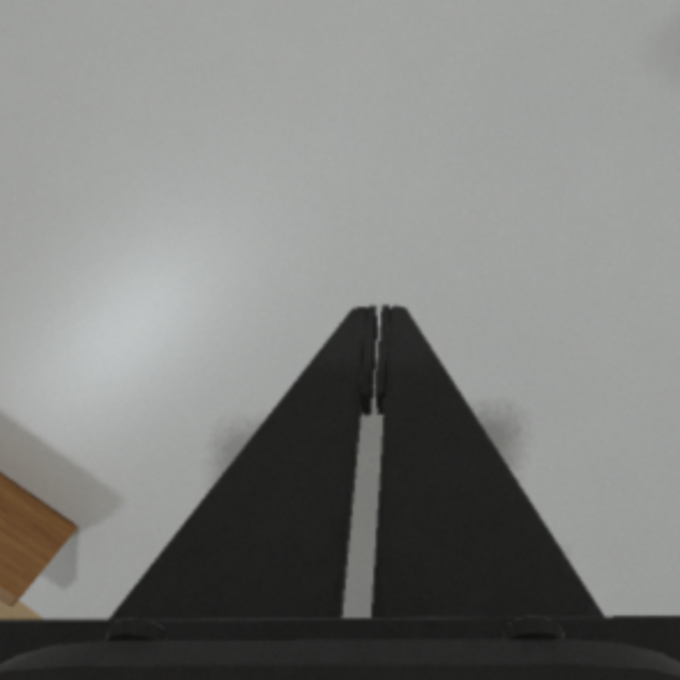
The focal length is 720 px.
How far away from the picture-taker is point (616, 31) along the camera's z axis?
0.316ft

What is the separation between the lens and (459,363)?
0.155 m

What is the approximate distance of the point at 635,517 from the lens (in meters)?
0.164

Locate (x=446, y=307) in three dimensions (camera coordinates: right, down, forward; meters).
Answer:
(0.022, -0.007, 0.146)

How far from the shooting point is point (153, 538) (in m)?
0.287

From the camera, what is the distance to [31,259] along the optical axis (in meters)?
0.197

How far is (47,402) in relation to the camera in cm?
24.8

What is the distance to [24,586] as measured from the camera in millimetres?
291

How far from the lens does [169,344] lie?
0.197m

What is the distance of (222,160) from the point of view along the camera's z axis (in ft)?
0.476

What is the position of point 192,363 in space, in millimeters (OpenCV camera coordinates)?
(-38, 6, 198)

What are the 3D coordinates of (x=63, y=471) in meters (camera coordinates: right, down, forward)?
(-0.099, 0.047, 0.280)
